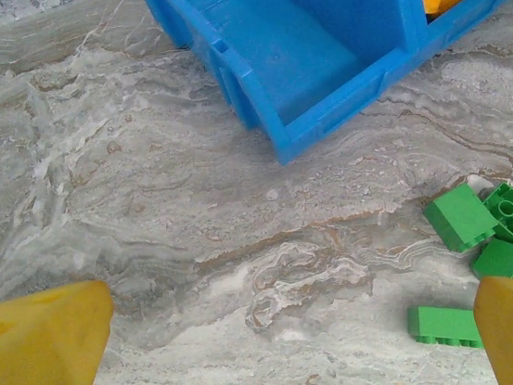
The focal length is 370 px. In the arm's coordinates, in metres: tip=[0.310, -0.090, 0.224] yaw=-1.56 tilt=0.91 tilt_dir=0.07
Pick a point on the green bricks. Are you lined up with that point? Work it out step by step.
Green bricks: at (499, 231)
Where the gripper would land if lowered vertically: (313, 329)
Gap right in the image ≈ 0.148 m
Gap up in the image ≈ 0.067 m
Image right, in the arm's axes = (cos(yaw), sin(yaw)) = (cos(-1.56), sin(-1.56)) = (0.011, -1.000)
Image up, in the arm's axes = (-sin(yaw), cos(yaw)) = (1.000, 0.011)
Move = gap right × image right + gap up × image up = 0.148 × (0.011, -1.000) + 0.067 × (1.000, 0.011) = (0.069, -0.147) m
Goal = tip + move = (0.310, -0.090) + (0.069, -0.147) = (0.379, -0.237) m
Distance to move = √(0.069² + (-0.147)²) = 0.162 m
Lined up (within 0.02 m)? 0.162 ≥ 0.02, so no
